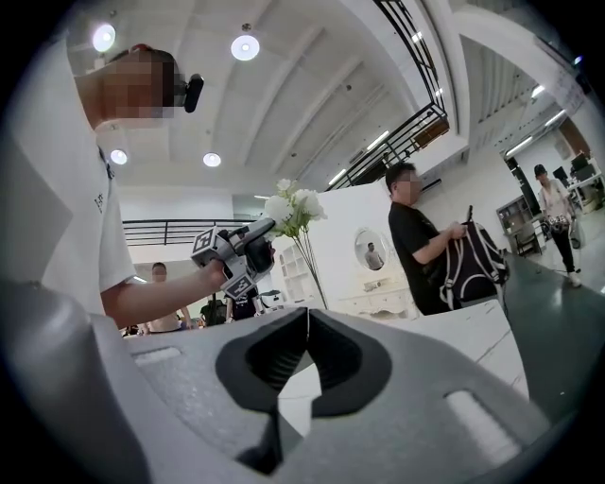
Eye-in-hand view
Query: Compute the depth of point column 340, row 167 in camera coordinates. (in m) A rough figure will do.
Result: Roughly 6.9 m.
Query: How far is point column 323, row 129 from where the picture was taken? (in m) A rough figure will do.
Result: Roughly 4.8 m.
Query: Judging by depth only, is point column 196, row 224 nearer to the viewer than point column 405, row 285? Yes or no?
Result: No.
